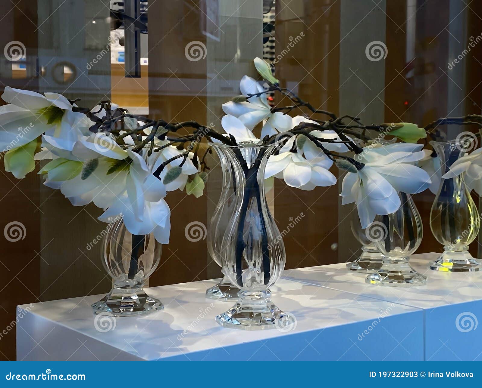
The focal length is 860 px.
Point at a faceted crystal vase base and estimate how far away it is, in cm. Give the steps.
Position in the image: (127, 303)
Edges: (92, 304), (163, 304)
Span in the image = 163 - 92 = 71 px
Real span: about 12.5 cm
Distance = focal length * real span / span in the image = 860 * 12.5 / 71 = 151.4 cm
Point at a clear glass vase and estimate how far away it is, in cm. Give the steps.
Position in the image: (252, 245)
Edges: (248, 142), (254, 328)
Span in the image = sqrt((254 - 248)^2 + (328 - 142)^2) = 186 px
Real span: about 30.3 cm
Distance = focal length * real span / span in the image = 860 * 30.3 / 186 = 140.1 cm
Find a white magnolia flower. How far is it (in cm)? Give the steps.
Position in the image: (113, 183)
Edges: (45, 184), (161, 182)
Span in the image = sqrt((161 - 45)^2 + (184 - 182)^2) = 116 px
Real span: about 16.9 cm
Distance = focal length * real span / span in the image = 860 * 16.9 / 116 = 125.3 cm
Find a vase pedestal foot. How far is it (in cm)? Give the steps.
Position in the image: (253, 313)
Edges: (216, 317), (288, 314)
Span in the image = sqrt((288 - 216)^2 + (317 - 314)^2) = 72 px
Real span: about 11.8 cm
Distance = focal length * real span / span in the image = 860 * 11.8 / 72 = 140.9 cm
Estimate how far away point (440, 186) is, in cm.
189.4
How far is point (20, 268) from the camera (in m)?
1.679
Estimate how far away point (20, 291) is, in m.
1.685
